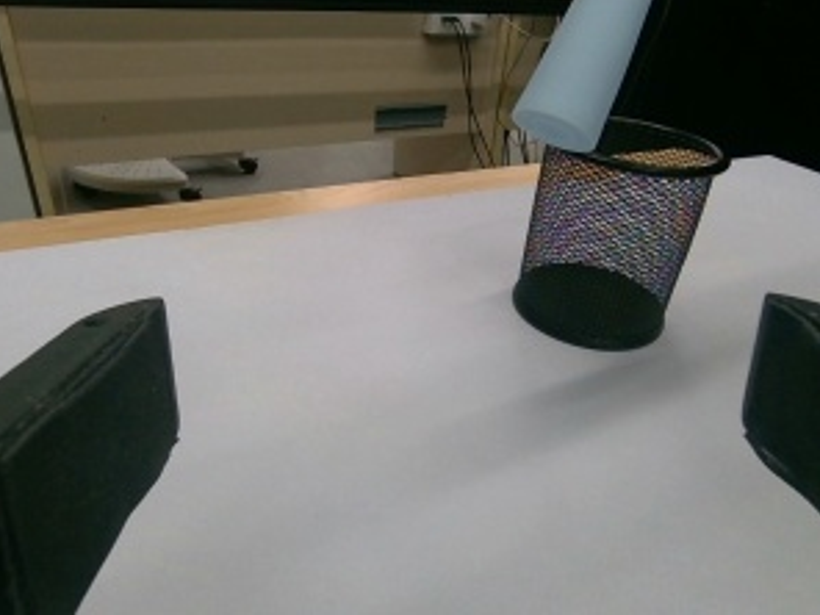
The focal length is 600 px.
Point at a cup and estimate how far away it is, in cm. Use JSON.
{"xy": [621, 192], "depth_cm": 26.5}
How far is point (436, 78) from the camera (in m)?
1.563
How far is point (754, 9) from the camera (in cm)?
107.4
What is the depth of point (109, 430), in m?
0.073
